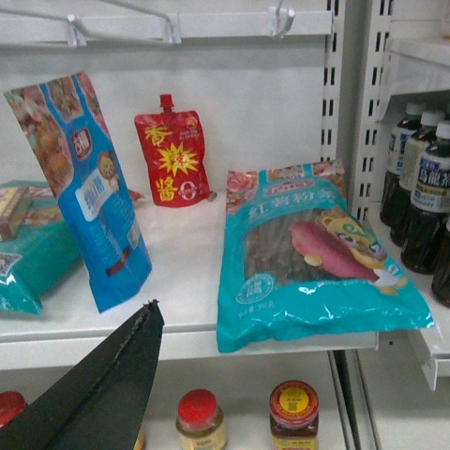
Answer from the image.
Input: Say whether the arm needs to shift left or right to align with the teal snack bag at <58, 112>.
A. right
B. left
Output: B. left
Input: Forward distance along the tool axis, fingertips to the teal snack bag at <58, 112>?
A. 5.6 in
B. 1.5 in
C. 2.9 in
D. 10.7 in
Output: D. 10.7 in
